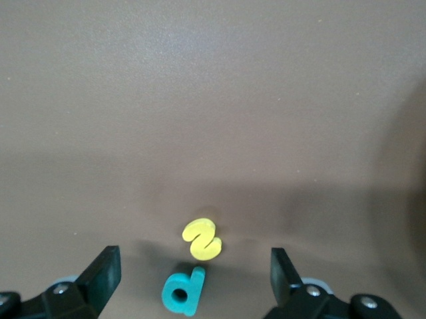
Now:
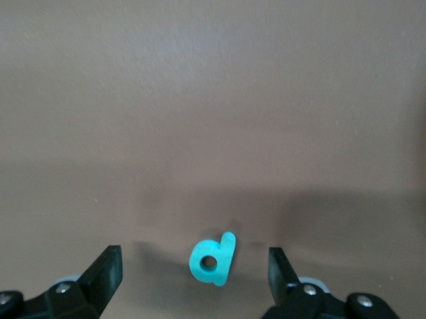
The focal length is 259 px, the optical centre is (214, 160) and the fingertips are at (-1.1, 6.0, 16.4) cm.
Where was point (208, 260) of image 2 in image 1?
[179, 292]
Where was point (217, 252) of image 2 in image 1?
[188, 285]
